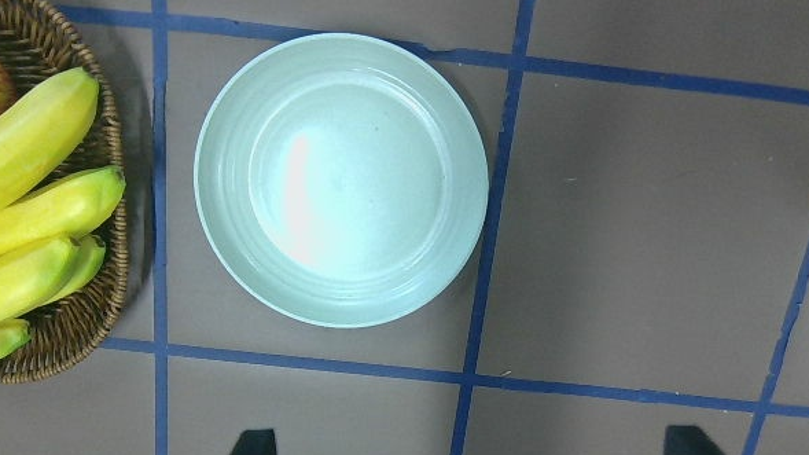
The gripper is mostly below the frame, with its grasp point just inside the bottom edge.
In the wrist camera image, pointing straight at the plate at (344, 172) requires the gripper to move up.
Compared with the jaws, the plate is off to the left.
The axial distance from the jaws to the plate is 11.9 inches.
